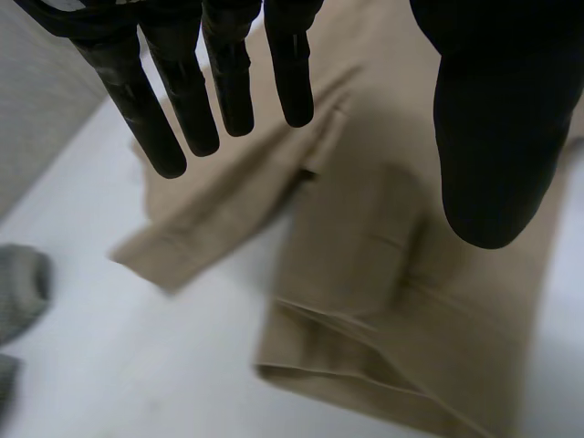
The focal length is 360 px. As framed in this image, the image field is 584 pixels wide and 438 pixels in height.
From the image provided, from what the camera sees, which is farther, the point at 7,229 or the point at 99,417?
the point at 7,229

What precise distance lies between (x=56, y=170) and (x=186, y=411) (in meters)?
0.551

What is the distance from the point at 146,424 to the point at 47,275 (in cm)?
24.7

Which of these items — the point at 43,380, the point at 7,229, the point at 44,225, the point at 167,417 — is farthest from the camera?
the point at 7,229

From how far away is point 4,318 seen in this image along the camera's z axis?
0.347 m

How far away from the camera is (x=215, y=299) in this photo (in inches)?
10.36

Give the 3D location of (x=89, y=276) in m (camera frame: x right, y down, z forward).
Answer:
(-0.195, 0.052, 0.341)

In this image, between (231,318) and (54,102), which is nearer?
(231,318)

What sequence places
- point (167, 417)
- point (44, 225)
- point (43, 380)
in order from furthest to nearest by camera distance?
point (44, 225) > point (43, 380) > point (167, 417)

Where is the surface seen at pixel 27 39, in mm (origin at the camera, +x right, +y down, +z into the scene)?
(-435, -300, 584)

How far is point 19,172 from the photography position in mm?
620

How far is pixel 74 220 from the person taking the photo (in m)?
0.430

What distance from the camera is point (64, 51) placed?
0.620 meters

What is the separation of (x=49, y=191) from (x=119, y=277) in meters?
0.344

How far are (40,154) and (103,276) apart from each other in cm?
44.5

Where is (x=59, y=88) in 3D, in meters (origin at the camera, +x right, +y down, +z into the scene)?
(-0.413, -0.236, 0.629)

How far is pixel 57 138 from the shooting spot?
64.6 cm

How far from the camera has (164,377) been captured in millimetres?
244

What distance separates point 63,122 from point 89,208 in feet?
1.070

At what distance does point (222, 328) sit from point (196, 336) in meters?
0.020

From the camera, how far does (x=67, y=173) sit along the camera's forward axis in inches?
21.88

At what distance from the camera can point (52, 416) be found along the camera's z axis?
0.268 meters
